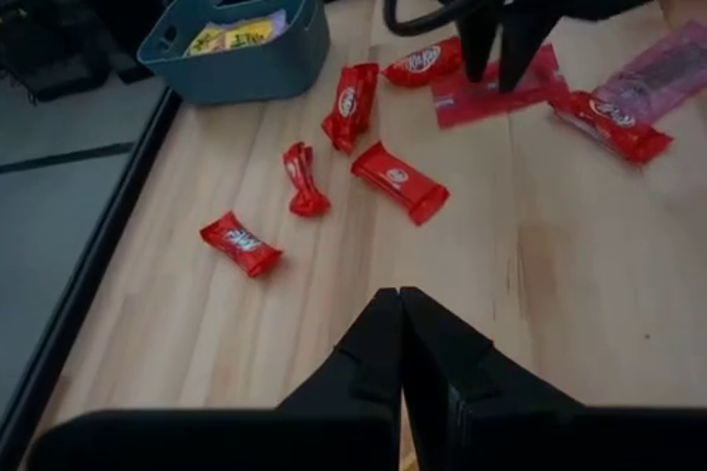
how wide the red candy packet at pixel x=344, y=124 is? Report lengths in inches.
1.4

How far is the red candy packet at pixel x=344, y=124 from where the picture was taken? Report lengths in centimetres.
42.9

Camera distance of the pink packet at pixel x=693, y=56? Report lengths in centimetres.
36.5

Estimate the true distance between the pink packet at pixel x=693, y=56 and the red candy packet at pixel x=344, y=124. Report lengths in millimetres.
290

